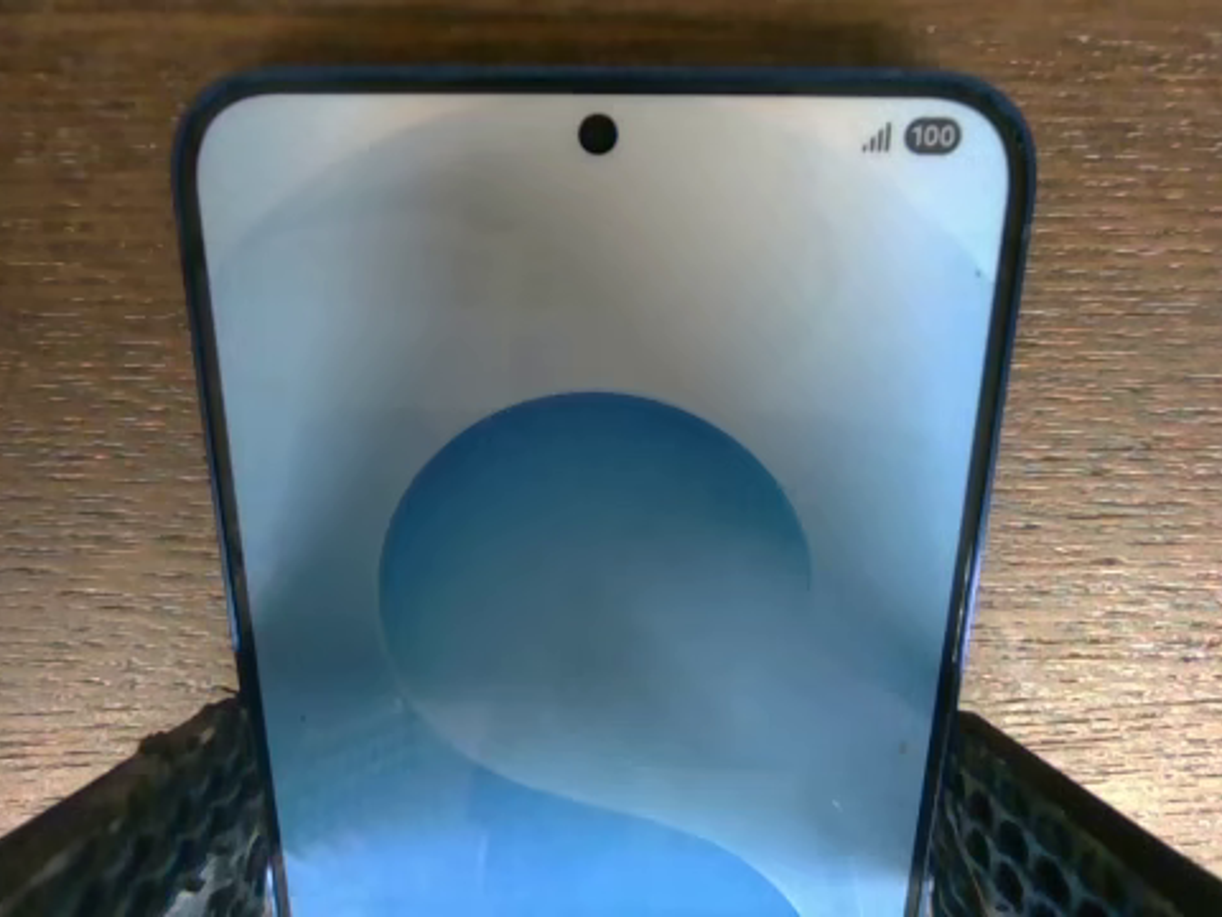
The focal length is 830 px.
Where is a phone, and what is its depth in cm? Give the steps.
Location: (604, 301)
Edge pixels: (215, 492), (986, 492)
Apparent size = 986 - 215 = 771 px
True size ≈ 7.4 cm
Depth = focal length · true size / apparent size = 830 · 7.4 / 771 = 8.0 cm
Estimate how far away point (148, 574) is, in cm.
9.4
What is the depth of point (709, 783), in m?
0.088
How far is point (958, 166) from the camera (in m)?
0.069
